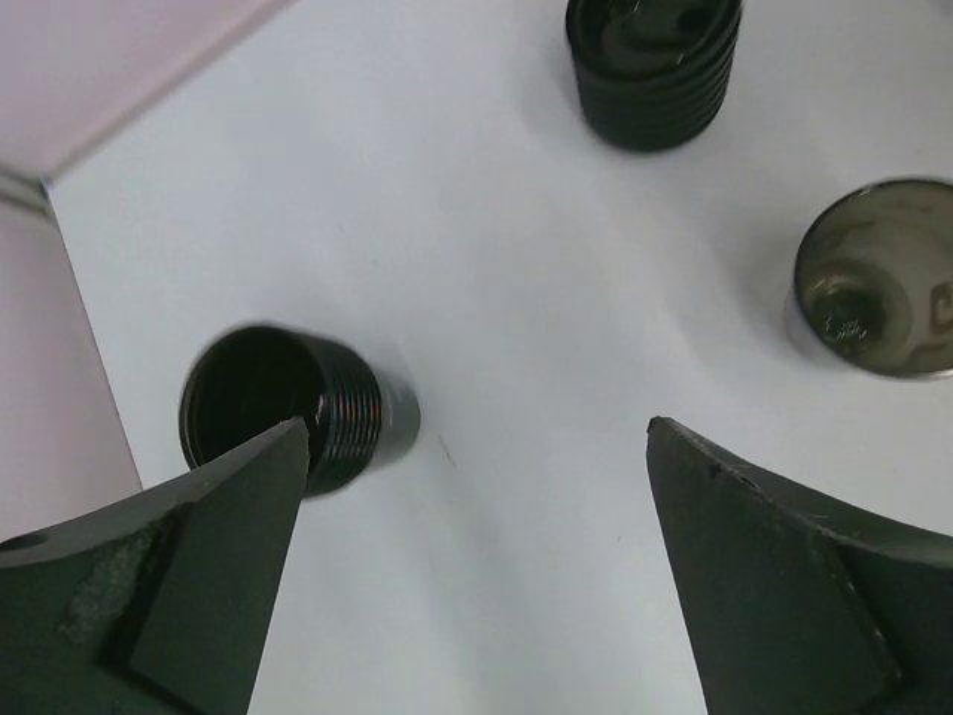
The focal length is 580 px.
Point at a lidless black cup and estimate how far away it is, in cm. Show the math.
Location: (652, 60)
Edge pixels: (577, 75), (728, 75)
Size in pixels = 728 − 577 = 151 px
Physical size ≈ 8.6 cm
Depth = focal length × physical size ÷ size in pixels = 580 × 8.6 ÷ 151 = 33.0 cm
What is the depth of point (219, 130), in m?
0.480
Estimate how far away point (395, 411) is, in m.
0.347
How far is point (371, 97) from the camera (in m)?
0.440
